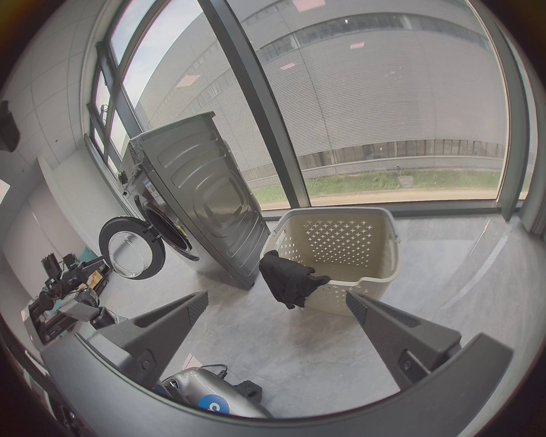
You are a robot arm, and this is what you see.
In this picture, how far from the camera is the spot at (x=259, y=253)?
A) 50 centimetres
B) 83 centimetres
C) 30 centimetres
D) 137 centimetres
B)

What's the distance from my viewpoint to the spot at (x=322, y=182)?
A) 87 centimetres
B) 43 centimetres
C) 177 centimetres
A)

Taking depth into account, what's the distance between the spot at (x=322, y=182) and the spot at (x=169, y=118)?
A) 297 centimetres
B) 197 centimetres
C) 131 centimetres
C)

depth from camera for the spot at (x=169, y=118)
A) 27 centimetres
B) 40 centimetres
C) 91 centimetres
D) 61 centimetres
C)

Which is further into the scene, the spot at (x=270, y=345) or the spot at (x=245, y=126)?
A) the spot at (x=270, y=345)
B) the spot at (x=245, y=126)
B)

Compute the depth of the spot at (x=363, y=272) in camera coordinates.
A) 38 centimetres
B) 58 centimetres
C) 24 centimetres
B)

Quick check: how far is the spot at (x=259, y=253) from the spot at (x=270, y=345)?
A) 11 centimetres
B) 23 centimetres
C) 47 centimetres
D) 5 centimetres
C)

